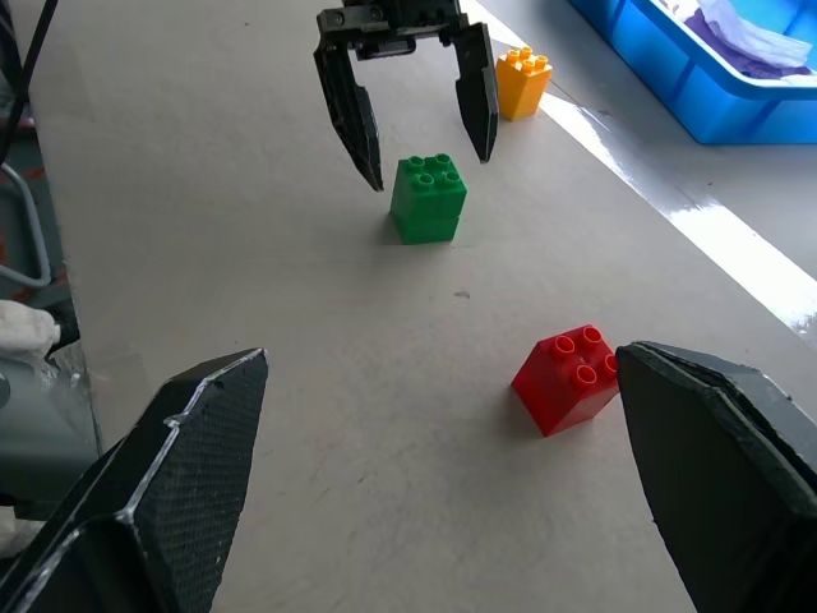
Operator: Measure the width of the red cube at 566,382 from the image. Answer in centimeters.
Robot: ~4.5 cm
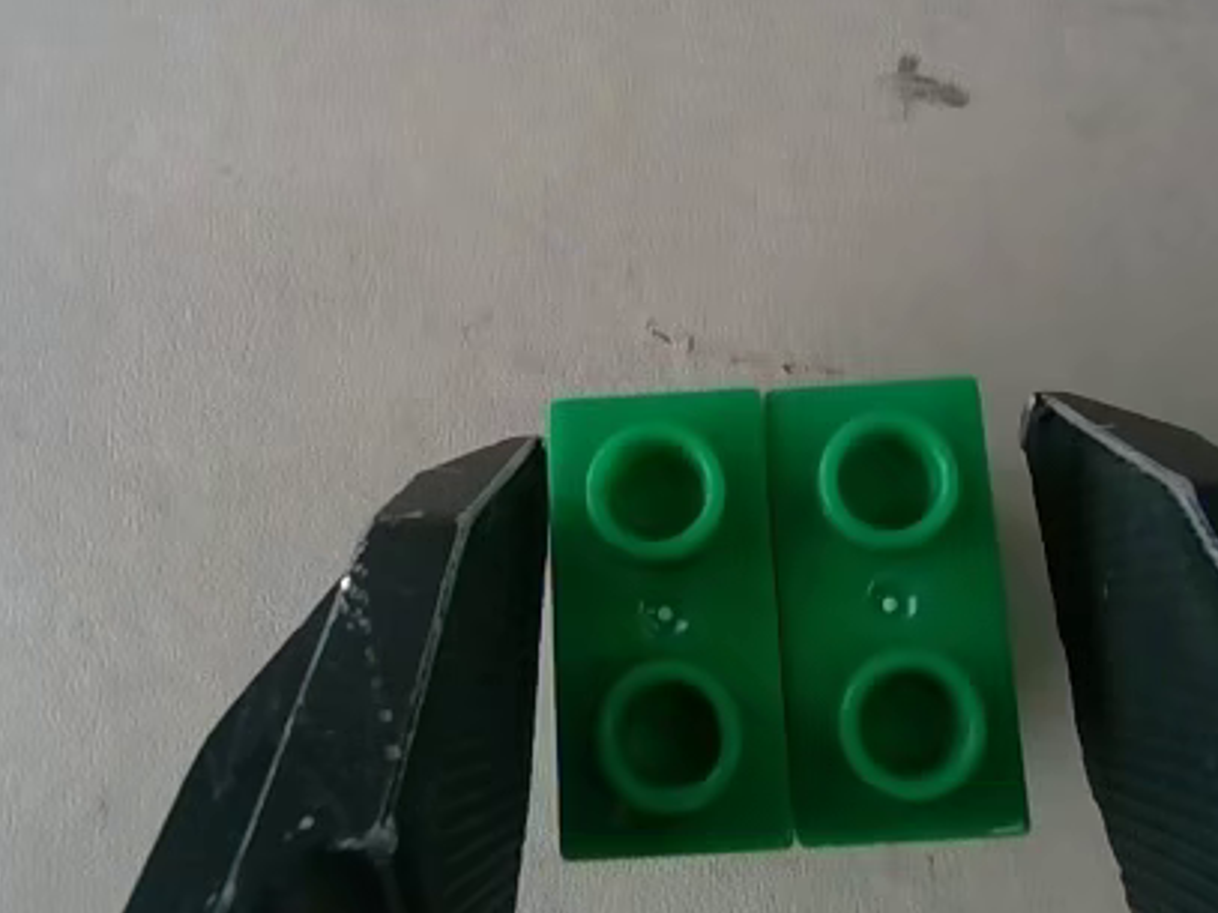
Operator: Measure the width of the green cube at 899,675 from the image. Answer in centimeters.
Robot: ~1.6 cm
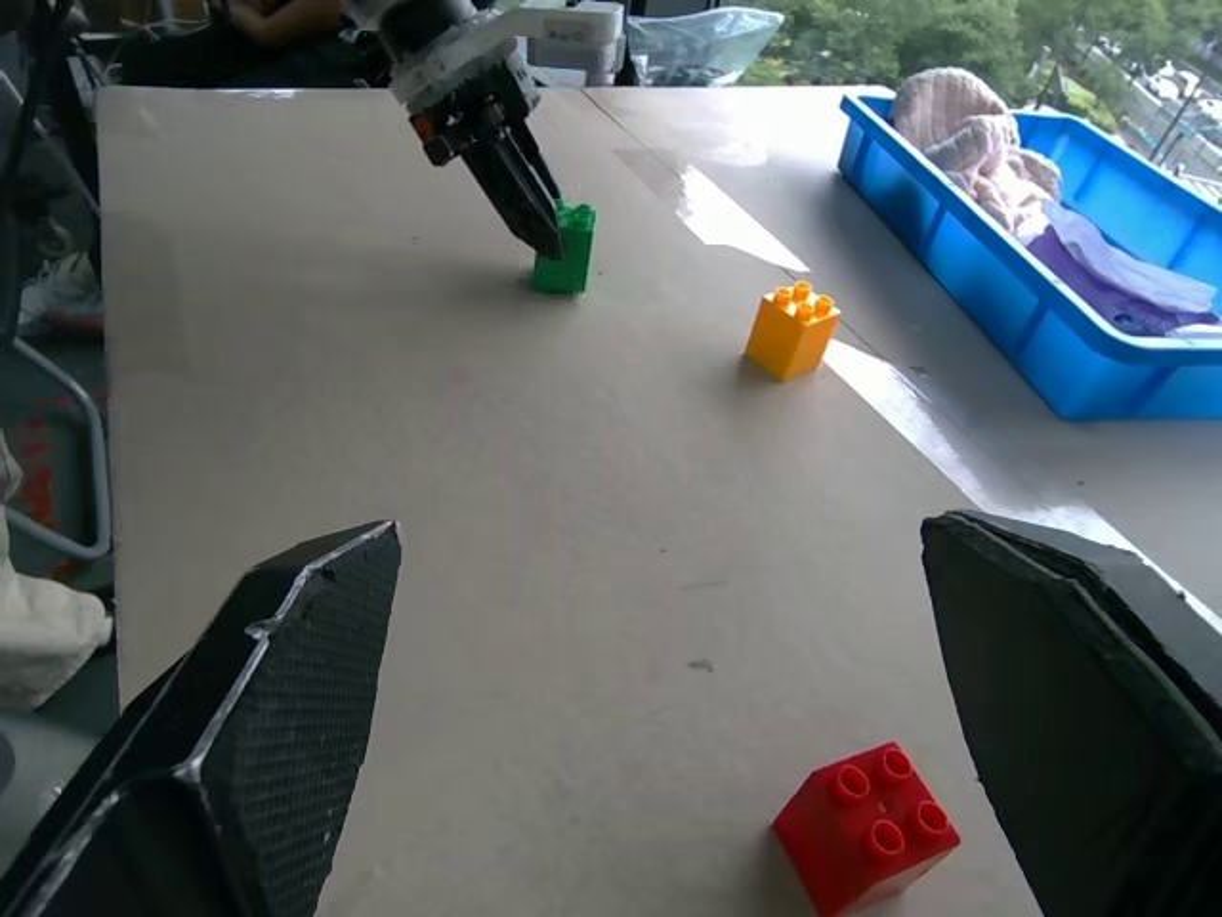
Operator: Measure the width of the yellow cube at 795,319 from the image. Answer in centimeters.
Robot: ~3.7 cm
